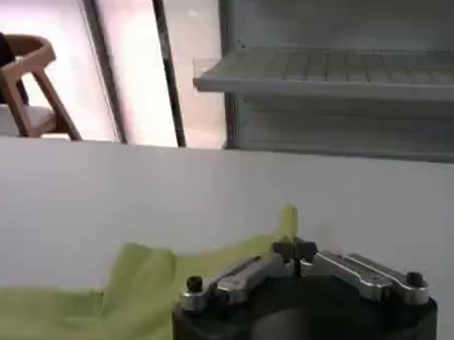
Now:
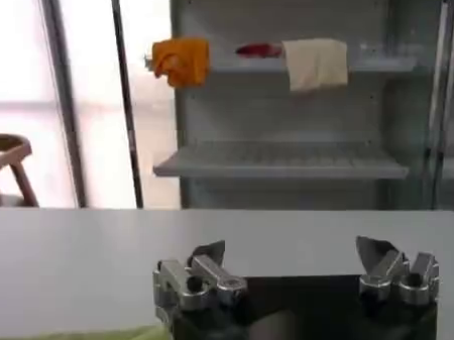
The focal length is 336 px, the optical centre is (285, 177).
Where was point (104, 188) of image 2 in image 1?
[139, 102]
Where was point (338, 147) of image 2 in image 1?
[432, 59]
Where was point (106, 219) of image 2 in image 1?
[124, 165]
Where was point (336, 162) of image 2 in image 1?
[437, 80]
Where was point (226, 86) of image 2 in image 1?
out of view
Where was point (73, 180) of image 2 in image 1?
[105, 91]
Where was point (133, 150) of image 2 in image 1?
[167, 58]
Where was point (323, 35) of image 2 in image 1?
out of view
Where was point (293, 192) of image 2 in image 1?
[362, 116]
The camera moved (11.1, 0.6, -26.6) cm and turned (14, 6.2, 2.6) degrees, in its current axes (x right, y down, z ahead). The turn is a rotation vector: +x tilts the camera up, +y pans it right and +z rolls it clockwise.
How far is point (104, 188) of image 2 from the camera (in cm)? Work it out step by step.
Match in image 1: (139, 102)
Lens distortion: small
With the camera's turn undone = (139, 102) rotated by (-14, -6.2, -2.6) degrees = (96, 191)
Disparity in x = 96 - 104 = -8 px, too small to triangulate
Estimated depth ~ 188.3 cm
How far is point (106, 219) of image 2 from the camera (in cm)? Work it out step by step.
Match in image 1: (124, 165)
Lens distortion: small
With the camera's turn undone = (124, 165) rotated by (-14, -6.2, -2.6) degrees = (73, 259)
Disparity in y = 259 - 219 = 40 px
Pixels from centre = 259 - 177 = 82 px
Depth = (focal length * move down - pixels from centre * move ahead) / disparity = (336 * 0.6 - 82 * (-26.6)) / 40 = (201.6 - (-2181.2)) / 40 = 2382.8 / 40 = 59.6 cm
